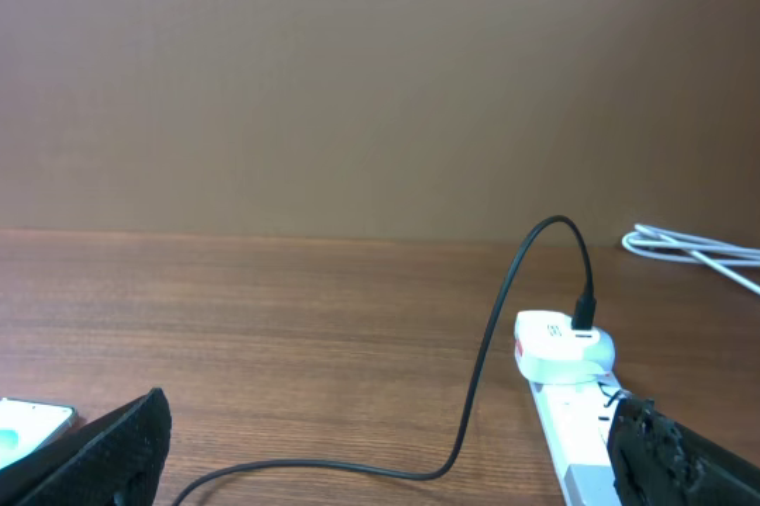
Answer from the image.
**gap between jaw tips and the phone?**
approx 35.5 cm

